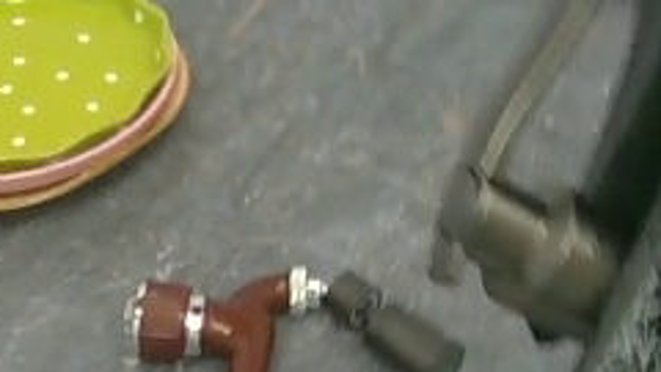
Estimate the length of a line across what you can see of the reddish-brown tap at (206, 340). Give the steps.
Actual size ≈ 7.2 cm
Endpoints: (127, 309), (270, 366)
Apparent size = √((270 - 127)² + (366 - 309)²) = 154 px
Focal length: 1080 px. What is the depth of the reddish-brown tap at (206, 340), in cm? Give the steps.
Depth = focal length · actual size / apparent size = 1080 · 7.2 / 154 = 50.5 cm
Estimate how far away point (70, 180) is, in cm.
58.1
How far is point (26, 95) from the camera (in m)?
0.627
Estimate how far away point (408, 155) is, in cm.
61.6
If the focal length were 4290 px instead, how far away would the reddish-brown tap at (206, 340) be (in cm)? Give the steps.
Depth = focal length · actual size / apparent size = 4290 · 7.2 / 154 = 200.6 cm
